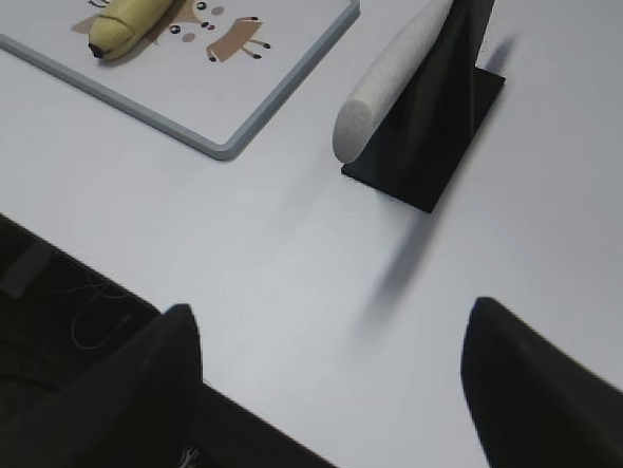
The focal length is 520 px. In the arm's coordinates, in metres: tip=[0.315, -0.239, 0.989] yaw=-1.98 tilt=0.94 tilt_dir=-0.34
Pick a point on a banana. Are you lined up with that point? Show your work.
Banana: pixel (120, 25)
Spot straight below the gripper: (364, 455)
Error right in the image: about -0.187 m
Error up in the image: about 0.332 m
Image right, in the arm's axes = (cos(yaw), sin(yaw)) = (cos(-1.98), sin(-1.98)) = (-0.398, -0.917)
Image up, in the arm's axes = (-sin(yaw), cos(yaw)) = (0.917, -0.398)
Move = error right * image right + error up * image up = -0.187 * (-0.398, -0.917) + 0.332 * (0.917, -0.398) = (0.379, 0.039) m
Goal = tip + move = (0.315, -0.239) + (0.379, 0.039) = (0.694, -0.200) m
Length of the move = sqrt(0.379^2 + 0.039^2) = 0.381 m
Lined up (within 0.02 m)? 0.381 >= 0.02, so no
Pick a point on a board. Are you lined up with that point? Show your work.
Board: pixel (209, 74)
Spot straight below the gripper: (364, 455)
Error right in the image: about -0.120 m
Error up in the image: about 0.303 m
Image right, in the arm's axes = (cos(yaw), sin(yaw)) = (cos(-1.98), sin(-1.98)) = (-0.398, -0.917)
Image up, in the arm's axes = (-sin(yaw), cos(yaw)) = (0.917, -0.398)
Move = error right * image right + error up * image up = -0.120 * (-0.398, -0.917) + 0.303 * (0.917, -0.398) = (0.326, -0.011) m
Goal = tip + move = (0.315, -0.239) + (0.326, -0.011) = (0.641, -0.250) m
Length of the move = sqrt(0.326^2 + (-0.011)^2) = 0.326 m
Lined up (within 0.02 m)? 0.326 >= 0.02, so no
